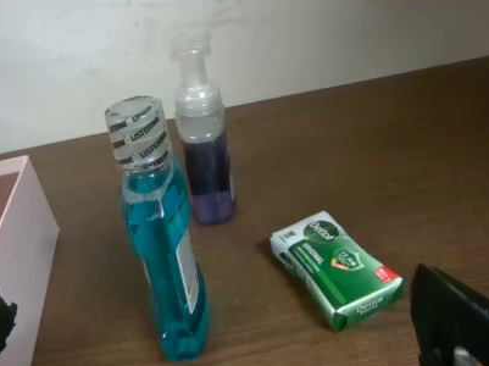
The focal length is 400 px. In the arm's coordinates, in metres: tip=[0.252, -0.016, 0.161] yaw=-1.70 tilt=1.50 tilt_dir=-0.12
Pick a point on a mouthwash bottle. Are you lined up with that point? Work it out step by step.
Mouthwash bottle: at (153, 193)
Spot straight below the gripper: below the picture
Offset right in the picture ≈ -0.027 m
Offset up in the picture ≈ 0.109 m
Picture right, in the arm's axes = (cos(yaw), sin(yaw)) = (cos(-1.70), sin(-1.70)) = (-0.129, -0.992)
Picture up, in the arm's axes = (-sin(yaw), cos(yaw)) = (0.992, -0.129)
Move = offset right * picture right + offset up * picture up = -0.027 * (-0.129, -0.992) + 0.109 * (0.992, -0.129) = (0.112, 0.013) m
Target = tip + move = (0.252, -0.016) + (0.112, 0.013) = (0.364, -0.003) m
Distance to move = sqrt(0.112^2 + 0.013^2) = 0.113 m
Lined up (within 0.02 m)? 0.113 >= 0.02, so no
